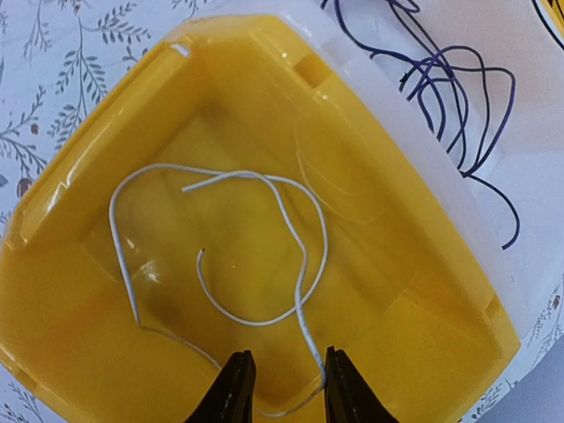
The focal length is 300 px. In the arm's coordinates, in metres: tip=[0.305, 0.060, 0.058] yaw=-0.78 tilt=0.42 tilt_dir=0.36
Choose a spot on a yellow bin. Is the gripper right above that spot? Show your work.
Yellow bin: at (196, 100)
Going straight down, the gripper lands at: (268, 310)
Offset right in the image ≈ -0.029 m
Offset up in the image ≈ 0.098 m
Image right, in the arm's axes = (cos(yaw), sin(yaw)) = (cos(-0.78), sin(-0.78)) = (0.711, -0.703)
Image up, in the arm's axes = (-sin(yaw), cos(yaw)) = (0.703, 0.711)
Move = offset right × image right + offset up × image up = -0.029 × (0.711, -0.703) + 0.098 × (0.703, 0.711) = (0.048, 0.090) m
Target = tip + move = (0.305, 0.060) + (0.048, 0.090) = (0.353, 0.150) m
Distance to move = √(0.048² + 0.090²) = 0.102 m
Lined up (within 0.02 m)? 0.102 ≥ 0.02, so no
